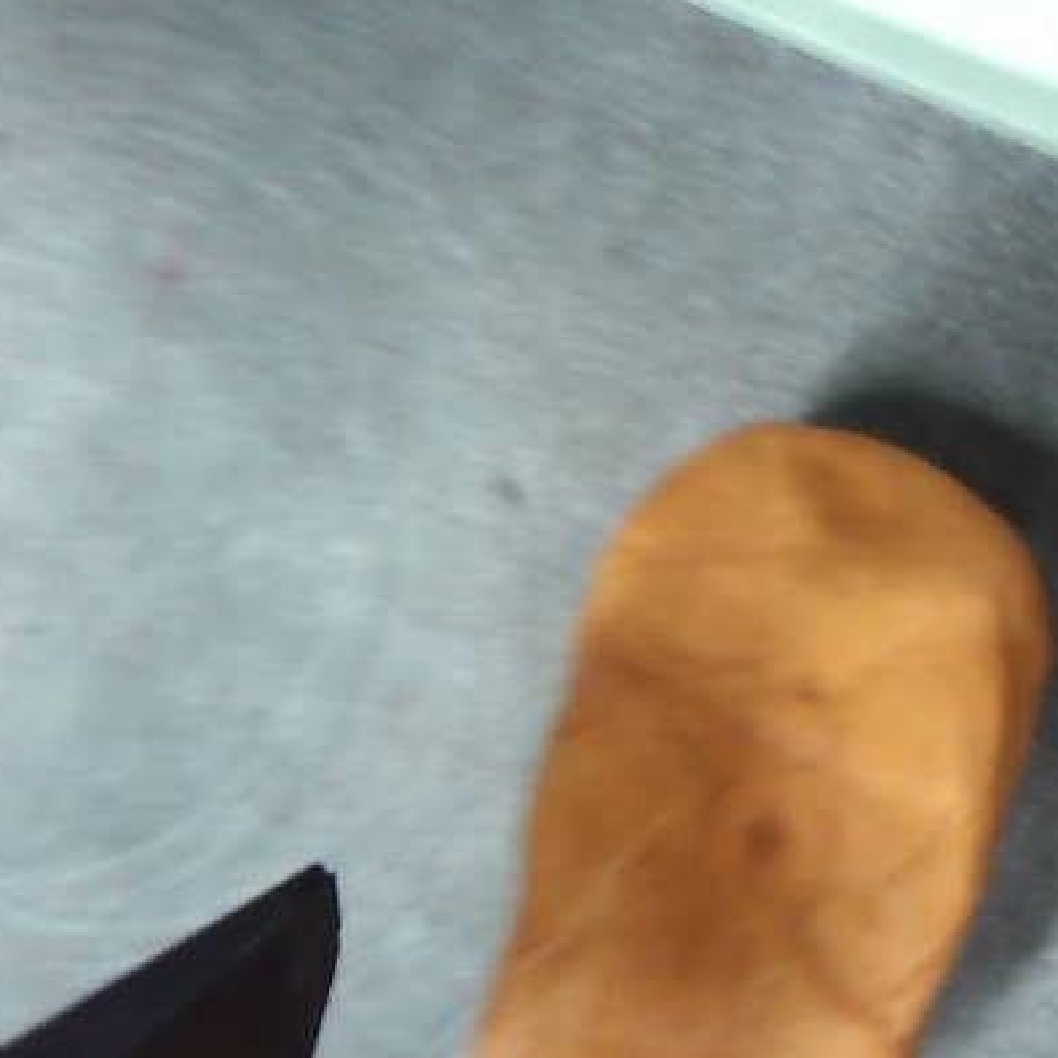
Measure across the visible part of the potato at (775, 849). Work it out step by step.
True size ≈ 4.5 cm
Edge pixels: (539, 782), (972, 905)
Apparent size = √((972 − 539)² + (905 − 782)²) = 450 px
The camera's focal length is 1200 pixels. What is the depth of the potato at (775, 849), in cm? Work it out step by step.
Depth = focal length × true size / apparent size = 1200 × 4.5 / 450 = 12.0 cm
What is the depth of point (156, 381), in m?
0.190
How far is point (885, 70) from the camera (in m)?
0.153
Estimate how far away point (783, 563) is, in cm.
11.9
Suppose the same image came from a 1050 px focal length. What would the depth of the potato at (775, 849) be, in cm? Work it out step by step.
Depth = focal length × true size / apparent size = 1050 × 4.5 / 450 = 10.5 cm
